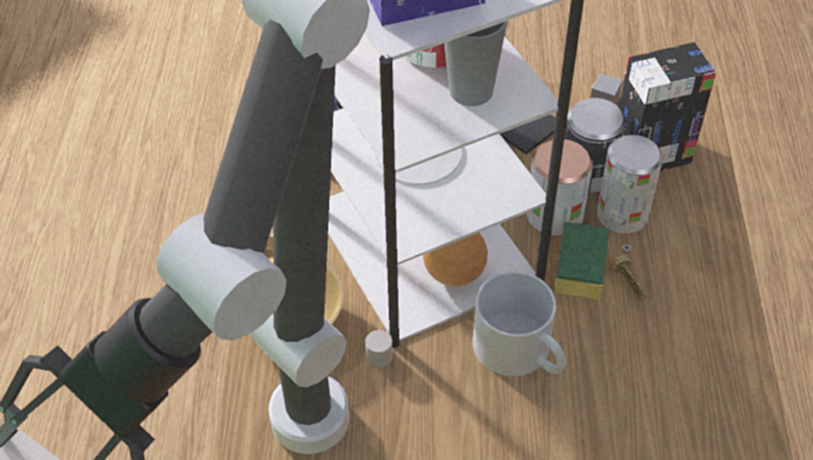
Estimate depth: the box at (667, 100). Answer: approximately 4.7 ft
am i right that the cylinder at (379, 349) is further from camera than point (410, 53) Answer: yes
please estimate depth for point (515, 368) Answer: approximately 4.4 ft
Camera distance of the block at (607, 88)? Answer: approximately 5.2 ft
